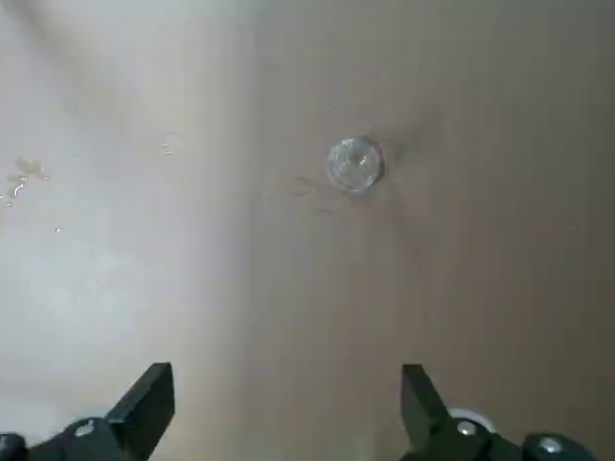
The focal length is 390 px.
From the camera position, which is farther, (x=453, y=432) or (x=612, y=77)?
(x=612, y=77)

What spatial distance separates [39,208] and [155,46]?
33.7cm

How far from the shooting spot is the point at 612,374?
2.117 ft

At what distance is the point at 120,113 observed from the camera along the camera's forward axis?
0.637 metres

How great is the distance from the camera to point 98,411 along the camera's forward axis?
2.241 ft

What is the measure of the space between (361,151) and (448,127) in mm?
145

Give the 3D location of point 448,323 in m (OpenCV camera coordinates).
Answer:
(0.238, 0.157, 0.648)

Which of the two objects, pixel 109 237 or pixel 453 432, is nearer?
pixel 453 432

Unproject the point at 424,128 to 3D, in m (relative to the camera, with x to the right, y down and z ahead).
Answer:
(0.188, -0.164, 0.621)

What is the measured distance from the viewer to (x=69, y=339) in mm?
673

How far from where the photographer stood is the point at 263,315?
0.658m

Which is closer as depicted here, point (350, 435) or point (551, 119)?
point (551, 119)

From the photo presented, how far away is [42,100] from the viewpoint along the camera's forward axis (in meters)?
0.639

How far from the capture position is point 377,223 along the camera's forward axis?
63.7cm

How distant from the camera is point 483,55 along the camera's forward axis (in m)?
0.608

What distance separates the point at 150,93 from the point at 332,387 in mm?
583

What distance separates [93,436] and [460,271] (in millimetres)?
627

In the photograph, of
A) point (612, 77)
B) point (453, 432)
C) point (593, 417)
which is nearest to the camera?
point (453, 432)

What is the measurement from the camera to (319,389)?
2.185 ft

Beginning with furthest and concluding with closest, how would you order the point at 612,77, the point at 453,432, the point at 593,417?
the point at 593,417 > the point at 612,77 > the point at 453,432

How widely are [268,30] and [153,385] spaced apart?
61.6 cm

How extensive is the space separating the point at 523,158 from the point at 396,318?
0.334 m

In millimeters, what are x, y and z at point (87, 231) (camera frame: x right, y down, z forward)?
(-374, 2, 655)
